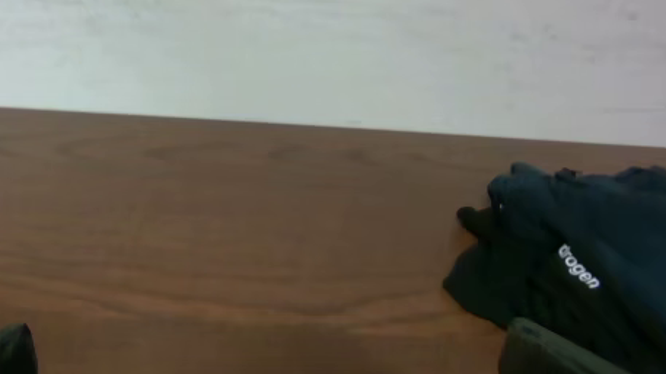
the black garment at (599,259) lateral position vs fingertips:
22.6cm to the right
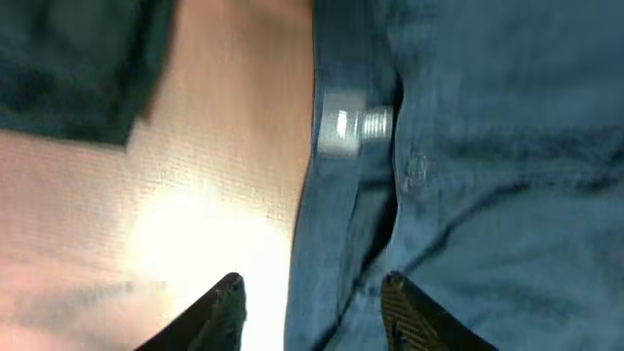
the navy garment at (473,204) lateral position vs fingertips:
12.0cm to the right
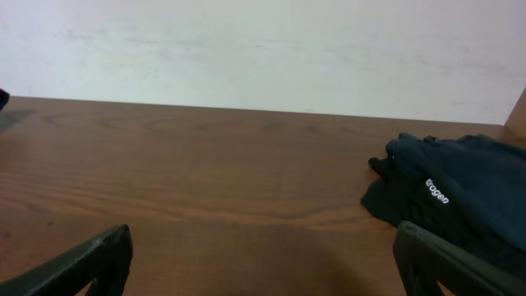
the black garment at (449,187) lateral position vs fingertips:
22.5cm to the right
